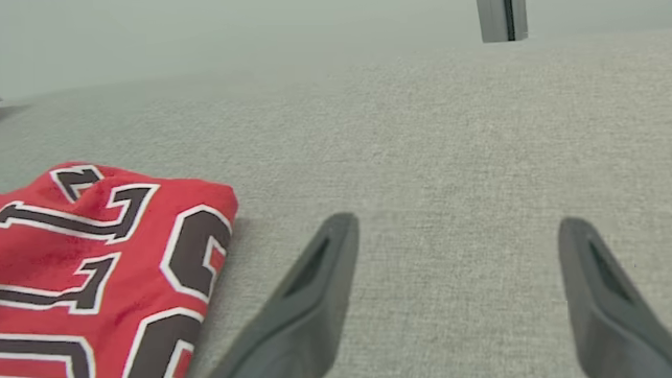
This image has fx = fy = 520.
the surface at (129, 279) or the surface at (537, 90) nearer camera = the surface at (129, 279)
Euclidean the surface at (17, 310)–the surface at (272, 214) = 11 cm
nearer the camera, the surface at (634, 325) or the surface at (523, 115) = the surface at (634, 325)
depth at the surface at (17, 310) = 22 cm
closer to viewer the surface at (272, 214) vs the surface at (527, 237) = the surface at (527, 237)
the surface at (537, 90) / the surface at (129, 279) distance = 24 cm
